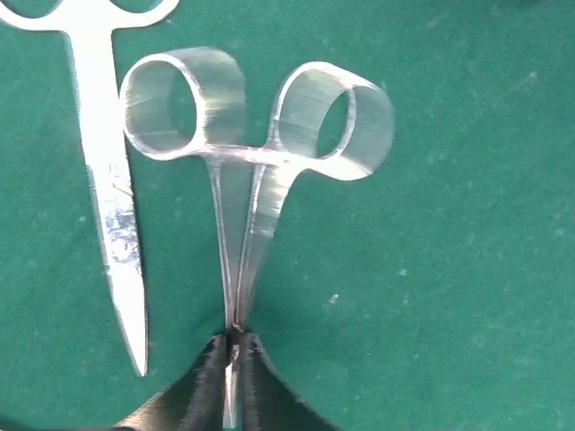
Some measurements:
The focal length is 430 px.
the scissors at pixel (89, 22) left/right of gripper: Left
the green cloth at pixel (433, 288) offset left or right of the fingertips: 0.066 m right
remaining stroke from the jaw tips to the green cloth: 0.010 m
